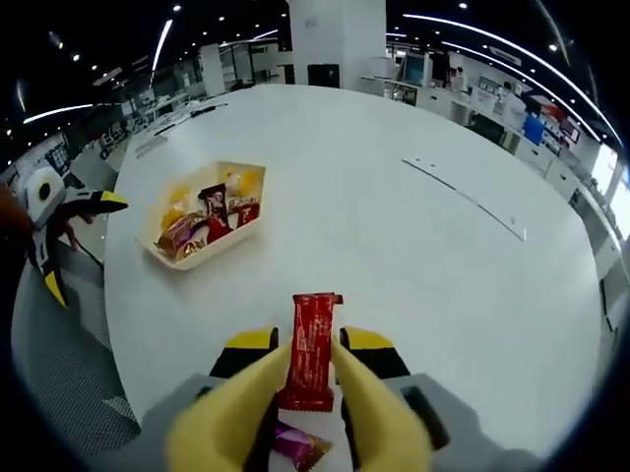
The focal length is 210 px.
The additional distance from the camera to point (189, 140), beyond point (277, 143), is eleven centimetres.
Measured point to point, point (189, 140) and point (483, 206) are eighty-one centimetres apart.
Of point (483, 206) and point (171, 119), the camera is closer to point (483, 206).
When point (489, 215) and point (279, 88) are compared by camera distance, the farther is point (279, 88).
